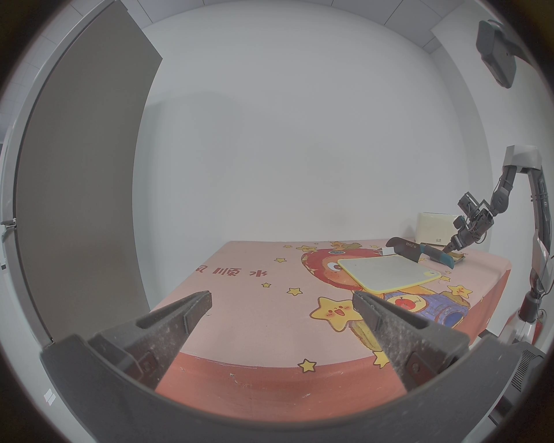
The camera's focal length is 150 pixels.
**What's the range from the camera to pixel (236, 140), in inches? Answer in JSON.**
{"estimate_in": 25.6}

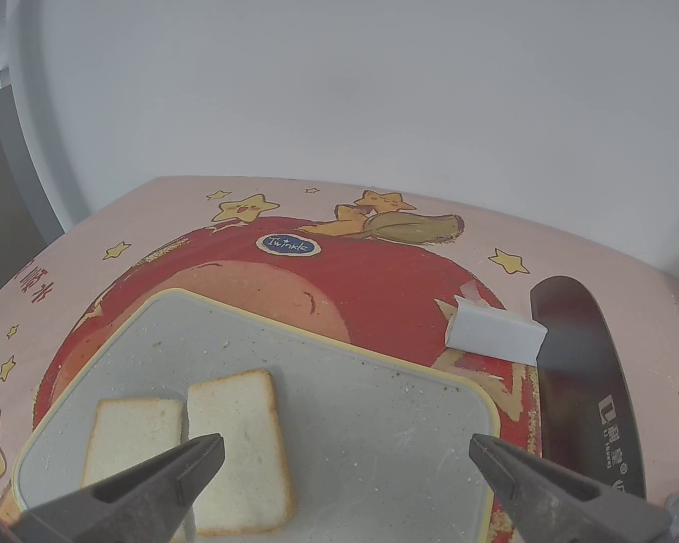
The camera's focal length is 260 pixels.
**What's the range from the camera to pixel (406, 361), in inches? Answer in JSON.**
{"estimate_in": 5.7}

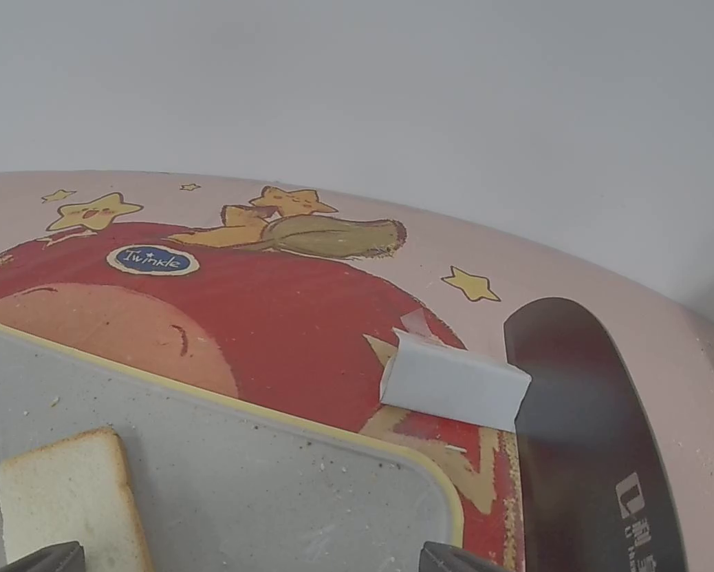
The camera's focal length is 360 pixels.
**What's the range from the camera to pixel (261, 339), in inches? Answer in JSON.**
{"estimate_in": 6.6}

